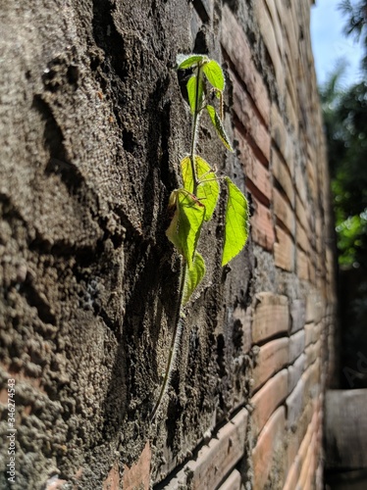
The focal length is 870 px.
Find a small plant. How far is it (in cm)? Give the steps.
Position in the image: (202, 195)
Endpoints: (152, 416), (211, 60)
Apparent span = √((211 − 152)² + (416 − 60)²) = 361 px
Actual span ≈ 18.7 cm
Depth = focal length × actual span ÷ apparent span = 870 × 18.7 ÷ 361 = 45.1 cm
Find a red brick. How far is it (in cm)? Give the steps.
Position in the image: (244, 62)
Endpoints: (223, 7), (268, 124)
Apparent span = √((268 − 223)² + (124 − 7)²) = 125 px
Actual span ≈ 9.0 cm
Depth = focal length × actual span ÷ apparent span = 870 × 9.0 ÷ 125 = 62.6 cm
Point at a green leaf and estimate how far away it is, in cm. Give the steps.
Position in the image: (235, 222)
Endpoints: (227, 263), (230, 178)
Apparent span = √((230 − 227)² + (263 − 178)²) = 85 px
Actual span ≈ 4.6 cm
Depth = focal length × actual span ÷ apparent span = 870 × 4.6 ÷ 85 = 47.1 cm
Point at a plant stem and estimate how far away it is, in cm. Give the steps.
Position in the image: (174, 344)
Endpoints: (152, 420), (183, 260)
Apparent span = √((183 − 152)² + (420 − 260)²) = 163 px
Actual span ≈ 8.4 cm
Depth = focal length × actual span ÷ apparent span = 870 × 8.4 ÷ 163 = 44.8 cm
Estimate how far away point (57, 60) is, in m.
0.36
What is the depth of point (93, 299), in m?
0.38
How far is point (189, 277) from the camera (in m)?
0.45
